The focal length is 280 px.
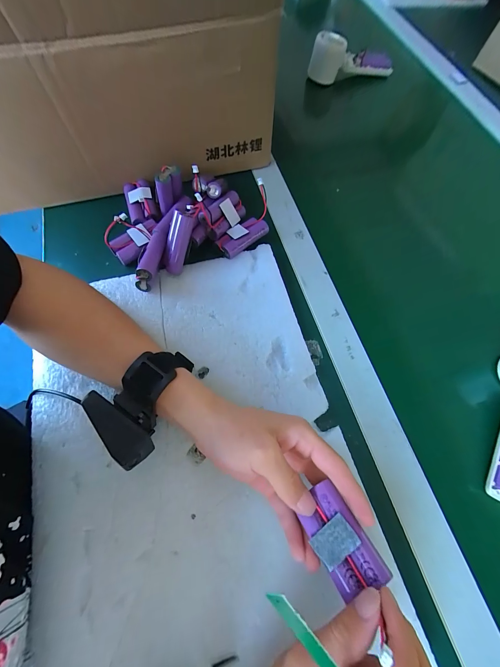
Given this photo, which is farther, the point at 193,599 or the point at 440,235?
the point at 440,235

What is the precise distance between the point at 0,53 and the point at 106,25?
9.1 cm

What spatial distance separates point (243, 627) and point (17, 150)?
0.498m

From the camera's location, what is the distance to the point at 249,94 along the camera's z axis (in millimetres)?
329

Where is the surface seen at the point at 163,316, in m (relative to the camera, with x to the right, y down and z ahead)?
(-0.096, -0.019, 0.309)

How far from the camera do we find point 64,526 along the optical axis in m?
0.230

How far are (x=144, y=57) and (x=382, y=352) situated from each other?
1.386 meters

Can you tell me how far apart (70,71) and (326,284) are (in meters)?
0.328

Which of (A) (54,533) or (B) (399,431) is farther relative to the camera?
(B) (399,431)

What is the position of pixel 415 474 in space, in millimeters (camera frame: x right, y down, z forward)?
(157, 134, 264)

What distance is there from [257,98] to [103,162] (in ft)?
0.670

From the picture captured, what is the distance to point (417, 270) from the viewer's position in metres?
1.122

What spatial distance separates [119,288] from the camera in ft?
1.056

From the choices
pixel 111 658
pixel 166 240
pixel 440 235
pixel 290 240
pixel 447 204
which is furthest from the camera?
pixel 440 235

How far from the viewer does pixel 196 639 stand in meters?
0.208

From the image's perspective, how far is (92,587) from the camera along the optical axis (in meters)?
0.213

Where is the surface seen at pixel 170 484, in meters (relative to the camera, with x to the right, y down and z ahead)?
(-0.071, 0.134, 0.248)

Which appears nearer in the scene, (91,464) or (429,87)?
(91,464)

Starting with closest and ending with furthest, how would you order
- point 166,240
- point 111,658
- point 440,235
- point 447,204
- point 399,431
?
point 111,658 < point 399,431 < point 166,240 < point 447,204 < point 440,235

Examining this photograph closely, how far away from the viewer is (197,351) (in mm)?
298

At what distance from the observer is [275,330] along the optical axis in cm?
30.9

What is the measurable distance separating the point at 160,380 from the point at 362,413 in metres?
0.203

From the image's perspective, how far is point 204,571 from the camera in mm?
223
